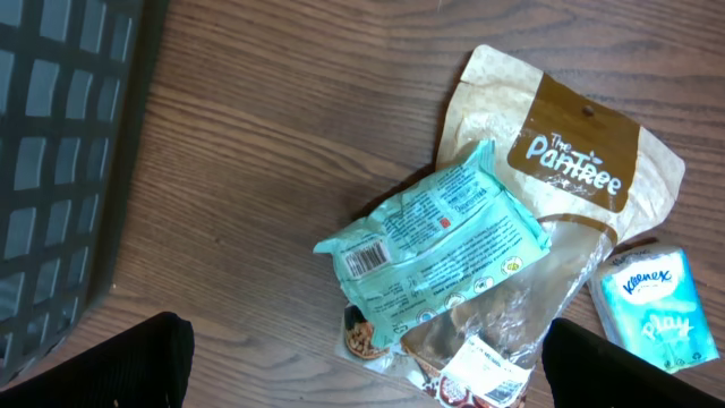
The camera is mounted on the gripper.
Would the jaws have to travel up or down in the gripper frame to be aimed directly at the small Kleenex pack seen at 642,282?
In the gripper's frame, the vertical direction toward the small Kleenex pack seen at 642,282 is down.

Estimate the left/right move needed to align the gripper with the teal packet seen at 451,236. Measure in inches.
The lateral move that lines the hand up with the teal packet seen at 451,236 is 2.0 inches right.

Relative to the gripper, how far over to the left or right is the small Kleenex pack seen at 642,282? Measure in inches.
The lateral offset of the small Kleenex pack seen at 642,282 from the gripper fingertips is 6.7 inches right.

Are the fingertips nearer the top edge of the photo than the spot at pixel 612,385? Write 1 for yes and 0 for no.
1.

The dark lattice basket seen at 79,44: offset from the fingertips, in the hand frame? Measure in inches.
Relative to the jaws and in their own frame, the dark lattice basket is 5.6 inches left, 2.5 inches up and 5.1 inches forward.

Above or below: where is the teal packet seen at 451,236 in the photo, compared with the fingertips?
In the photo, the teal packet seen at 451,236 is above the fingertips.

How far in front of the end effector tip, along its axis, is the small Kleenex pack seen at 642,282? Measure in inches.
Along the gripper's pointing direction, the small Kleenex pack seen at 642,282 lies ahead of the fingertips by 4.2 inches.

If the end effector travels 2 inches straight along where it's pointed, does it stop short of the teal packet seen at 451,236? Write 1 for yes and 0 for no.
1

